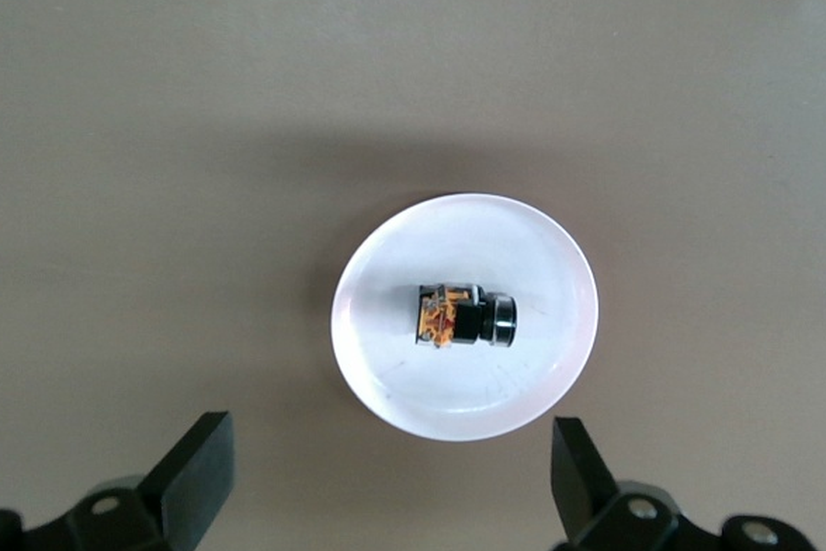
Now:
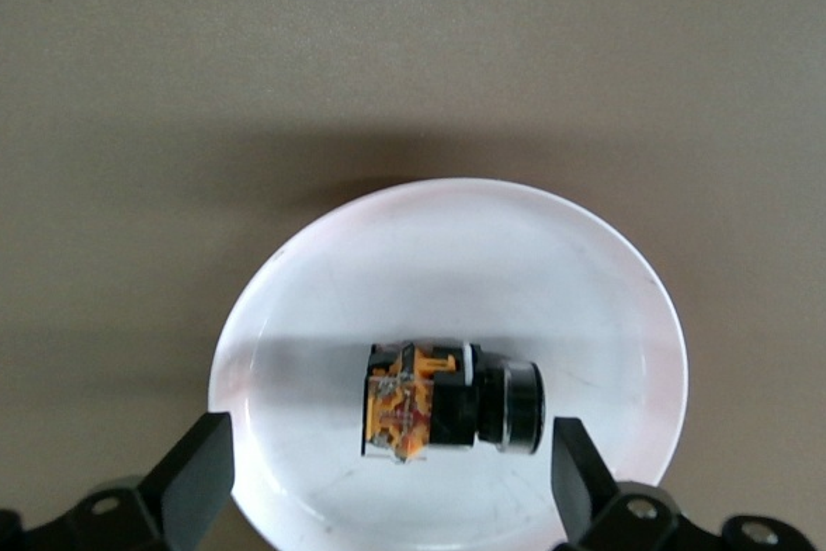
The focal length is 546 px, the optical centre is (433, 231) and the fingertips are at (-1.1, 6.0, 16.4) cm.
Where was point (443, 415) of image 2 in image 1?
[461, 323]
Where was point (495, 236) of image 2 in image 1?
[492, 225]
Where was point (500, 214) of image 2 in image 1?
[496, 212]
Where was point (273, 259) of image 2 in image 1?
[369, 236]
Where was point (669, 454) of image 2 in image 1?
[585, 356]
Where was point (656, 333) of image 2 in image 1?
[580, 285]
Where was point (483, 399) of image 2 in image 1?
[483, 314]
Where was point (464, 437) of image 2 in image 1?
[472, 336]
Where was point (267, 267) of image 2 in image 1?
[366, 241]
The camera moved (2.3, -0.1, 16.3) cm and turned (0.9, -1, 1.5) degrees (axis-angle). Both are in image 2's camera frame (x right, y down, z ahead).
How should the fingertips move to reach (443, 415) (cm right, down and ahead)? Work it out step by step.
Match in image 1: (461, 323)
Lens distortion: small
Without the rotation = (461, 323) rotated by (-0.9, 1, -1.5) degrees = (473, 331)
Shift in y = 331 - 415 = -84 px
Pixels from centre = 331 - 231 = 100 px
Depth = (focal length * move down - pixels from centre * move ahead) / shift = (546 * (-0.1) - 100 * 16.3) / (-84) = (-54.6 - 1630) / (-84) = -1684.6 / (-84) = 20.1 cm
Right of the camera = (x - centre x) * depth / focal length = (443 - 433) * 20.1 / 546 = 0.4 cm
Down from the camera = (y - centre y) * depth / focal length = (415 - 231) * 20.1 / 546 = 6.8 cm
Offset = (right, down, depth) - fingertips = (0.4, 6.8, 20.1) - (-1.1, 6.0, 16.4) = (1.5, 0.8, 3.7) cm
Between the fingers? no
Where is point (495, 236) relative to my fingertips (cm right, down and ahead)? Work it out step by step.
Match in image 1: (492, 225)
Lens distortion: small
Without the rotation = (492, 225) rotated by (-0.9, 1, -1.5) degrees = (502, 232)
Shift in x = 502 - 495 = 7 px, too small to triangulate
Depth ~ 20.6 cm
Right of the camera = (x - centre x) * depth / focal length = (495 - 433) * 20.6 / 546 = 2.3 cm
Down from the camera = (y - centre y) * depth / focal length = (236 - 231) * 20.6 / 546 = 0.2 cm
Offset = (right, down, depth) - fingertips = (2.3, 0.2, 20.6) - (-1.1, 6.0, 16.4) = (3.4, -5.8, 4.2) cm
Between the fingers? no
